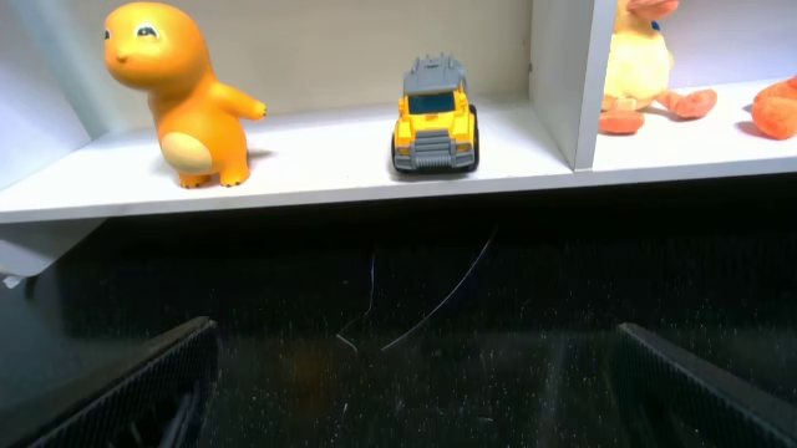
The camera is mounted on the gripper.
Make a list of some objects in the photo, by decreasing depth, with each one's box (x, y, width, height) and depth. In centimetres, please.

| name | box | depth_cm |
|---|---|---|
| yellow plush duck | [600, 0, 117, 134] | 31.9 |
| yellow toy truck | [391, 55, 88, 118] | 27.5 |
| orange dinosaur figurine | [105, 2, 161, 186] | 25.3 |

